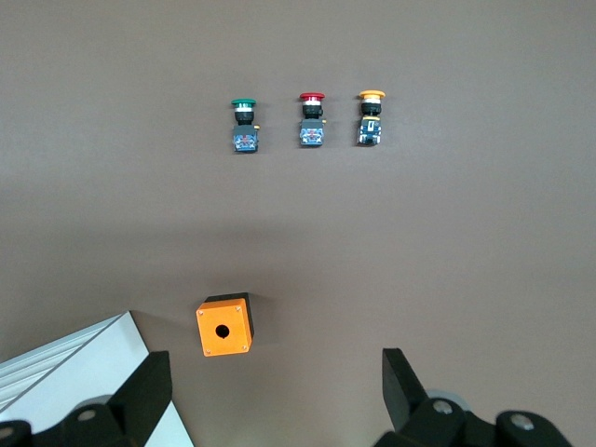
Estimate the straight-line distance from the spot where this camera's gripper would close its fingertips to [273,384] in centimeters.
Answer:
52.5

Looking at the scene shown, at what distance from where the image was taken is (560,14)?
53.6 centimetres

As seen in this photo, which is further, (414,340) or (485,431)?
(414,340)

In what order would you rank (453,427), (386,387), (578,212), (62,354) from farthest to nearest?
(578,212)
(62,354)
(386,387)
(453,427)

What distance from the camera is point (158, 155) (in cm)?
58.4

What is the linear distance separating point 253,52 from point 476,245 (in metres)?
0.473

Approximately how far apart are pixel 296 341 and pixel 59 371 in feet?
1.134

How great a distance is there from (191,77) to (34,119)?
267mm

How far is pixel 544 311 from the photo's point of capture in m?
0.605

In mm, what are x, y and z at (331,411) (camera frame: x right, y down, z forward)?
(56, 334, 643)

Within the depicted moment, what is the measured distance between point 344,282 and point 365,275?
0.038 metres

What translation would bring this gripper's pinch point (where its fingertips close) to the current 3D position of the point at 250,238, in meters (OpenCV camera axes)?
(-0.072, -0.037, 0.436)

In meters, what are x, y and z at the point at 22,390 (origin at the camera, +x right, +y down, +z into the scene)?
(-0.320, 0.191, 0.413)

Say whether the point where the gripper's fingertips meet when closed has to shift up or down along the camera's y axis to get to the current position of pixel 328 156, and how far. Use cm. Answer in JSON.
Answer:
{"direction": "up", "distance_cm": 16.9}

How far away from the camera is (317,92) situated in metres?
0.563

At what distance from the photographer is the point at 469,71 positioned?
1.812 ft

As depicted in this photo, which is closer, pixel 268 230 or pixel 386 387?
pixel 386 387

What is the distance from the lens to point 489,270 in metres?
0.597

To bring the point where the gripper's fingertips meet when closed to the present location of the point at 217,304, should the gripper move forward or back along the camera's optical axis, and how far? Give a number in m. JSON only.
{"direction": "forward", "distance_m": 0.410}

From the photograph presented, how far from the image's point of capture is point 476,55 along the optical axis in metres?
0.548

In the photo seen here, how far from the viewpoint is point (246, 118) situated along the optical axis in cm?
55.0

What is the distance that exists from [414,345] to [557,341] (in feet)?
0.799

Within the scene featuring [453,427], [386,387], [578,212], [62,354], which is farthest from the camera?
[578,212]

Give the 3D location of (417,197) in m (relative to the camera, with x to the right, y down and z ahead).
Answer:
(0.190, -0.044, 0.583)

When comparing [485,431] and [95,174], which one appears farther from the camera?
[95,174]

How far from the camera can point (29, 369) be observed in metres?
0.507

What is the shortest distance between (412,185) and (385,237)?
0.093 metres
